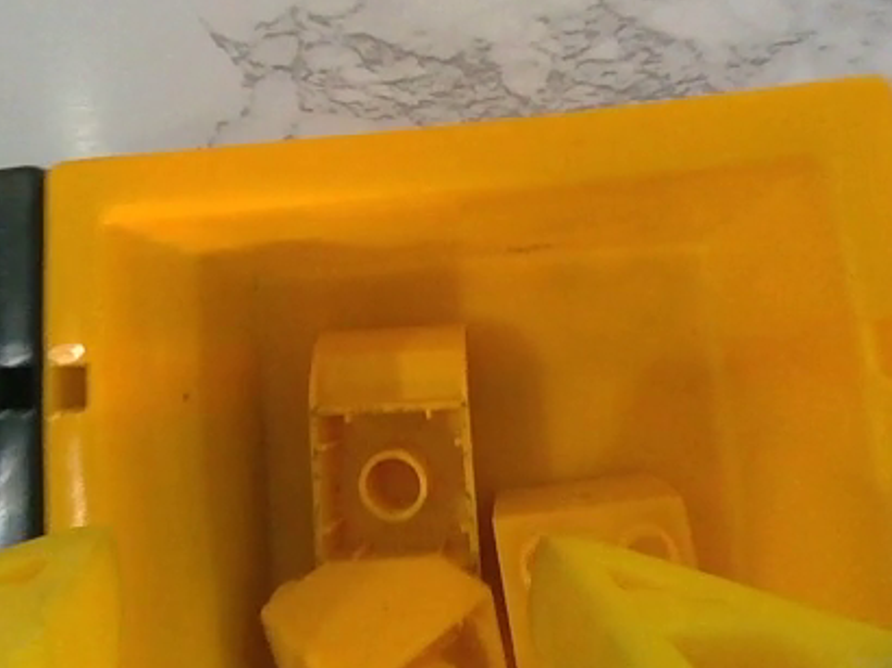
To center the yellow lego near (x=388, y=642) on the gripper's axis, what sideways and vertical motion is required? Right: 1.0 cm / down: 5.0 cm.
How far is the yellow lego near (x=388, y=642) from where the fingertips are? 6.1 cm.
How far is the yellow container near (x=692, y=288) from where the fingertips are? 11.9 cm.
